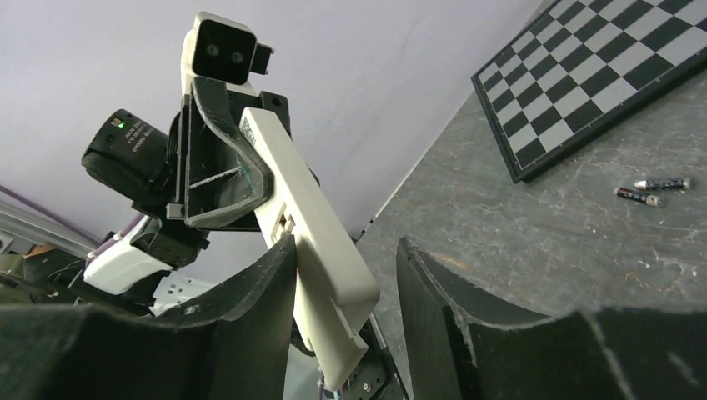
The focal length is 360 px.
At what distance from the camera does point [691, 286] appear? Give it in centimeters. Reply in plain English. The depth of point [691, 286] is 28.2 centimeters.
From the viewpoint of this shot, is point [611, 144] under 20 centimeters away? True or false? false
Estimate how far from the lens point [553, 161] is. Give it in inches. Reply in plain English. Relative to the camera, point [553, 161] sits at a depth of 17.3 inches.
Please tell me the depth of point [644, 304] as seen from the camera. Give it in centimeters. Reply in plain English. The distance from the camera to point [644, 304] is 30.1 centimeters.
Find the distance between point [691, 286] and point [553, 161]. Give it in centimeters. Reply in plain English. The distance of point [691, 286] from point [553, 161] is about 19.7 centimeters.
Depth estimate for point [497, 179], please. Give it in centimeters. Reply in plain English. Relative to the camera, point [497, 179] sits at a depth of 52.1 centimeters.
